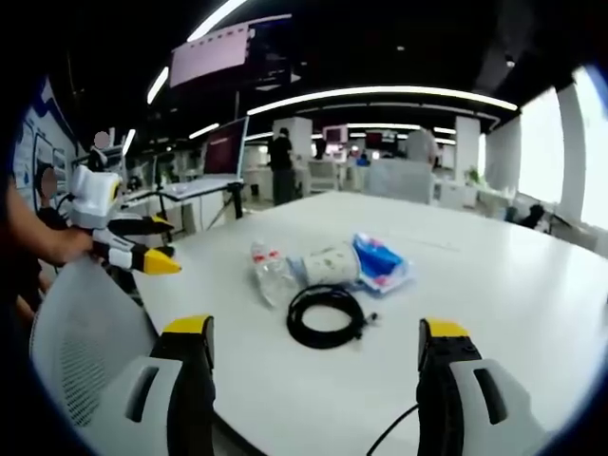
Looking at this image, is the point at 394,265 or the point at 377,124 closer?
the point at 394,265

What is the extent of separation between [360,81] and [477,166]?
3594mm

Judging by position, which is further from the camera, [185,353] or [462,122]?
[462,122]

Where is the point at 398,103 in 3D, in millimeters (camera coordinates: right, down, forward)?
(2140, -3215, 3955)

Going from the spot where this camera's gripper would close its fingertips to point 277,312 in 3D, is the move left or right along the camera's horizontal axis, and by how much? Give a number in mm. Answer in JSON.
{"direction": "left", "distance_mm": 64}

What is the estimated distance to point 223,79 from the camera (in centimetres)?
55.6

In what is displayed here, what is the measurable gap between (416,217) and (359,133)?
217.11 inches

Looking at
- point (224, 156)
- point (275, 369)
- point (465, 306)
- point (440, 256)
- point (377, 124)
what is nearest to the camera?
point (275, 369)

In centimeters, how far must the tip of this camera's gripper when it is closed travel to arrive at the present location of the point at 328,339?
12.7

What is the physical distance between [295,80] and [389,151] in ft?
6.892

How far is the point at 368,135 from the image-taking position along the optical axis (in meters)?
3.196

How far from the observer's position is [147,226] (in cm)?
24.9

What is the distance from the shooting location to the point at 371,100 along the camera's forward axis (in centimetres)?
421.0

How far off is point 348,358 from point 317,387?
5.4cm

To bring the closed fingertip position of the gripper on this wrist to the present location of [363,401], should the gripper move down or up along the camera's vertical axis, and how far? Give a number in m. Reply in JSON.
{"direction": "down", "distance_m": 0.118}

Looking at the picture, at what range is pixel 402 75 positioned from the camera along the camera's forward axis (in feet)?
8.552

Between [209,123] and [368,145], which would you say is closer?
[368,145]

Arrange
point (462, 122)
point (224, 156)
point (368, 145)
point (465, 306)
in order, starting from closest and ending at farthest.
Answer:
point (465, 306) → point (224, 156) → point (368, 145) → point (462, 122)

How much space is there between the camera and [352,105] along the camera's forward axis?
4618mm

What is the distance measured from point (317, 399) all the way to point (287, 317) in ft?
0.424

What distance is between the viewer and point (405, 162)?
125.0 centimetres

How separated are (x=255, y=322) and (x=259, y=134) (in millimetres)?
6041

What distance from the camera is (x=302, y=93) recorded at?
381.7cm

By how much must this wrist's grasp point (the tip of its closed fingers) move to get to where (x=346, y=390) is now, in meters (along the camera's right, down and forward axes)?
(0.024, 0.113, 0.034)

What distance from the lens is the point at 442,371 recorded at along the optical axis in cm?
5.1

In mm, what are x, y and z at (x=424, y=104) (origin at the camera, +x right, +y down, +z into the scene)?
(2763, -3148, 3707)

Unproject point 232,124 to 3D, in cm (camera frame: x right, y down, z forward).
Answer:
(-32.3, -42.9, 68.2)
